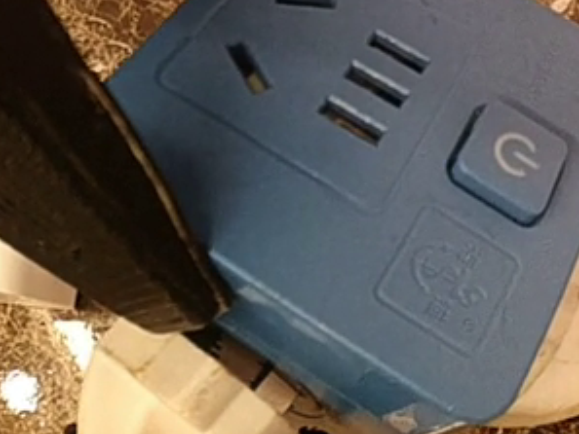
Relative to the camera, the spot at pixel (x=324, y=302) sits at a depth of 6.9 cm.
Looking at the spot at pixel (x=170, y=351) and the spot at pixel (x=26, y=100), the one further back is the spot at pixel (x=170, y=351).
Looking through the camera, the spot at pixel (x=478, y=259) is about 7.3 cm away.
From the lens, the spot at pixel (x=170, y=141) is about 7.4 cm away.
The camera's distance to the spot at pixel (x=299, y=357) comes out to 7.6 cm.
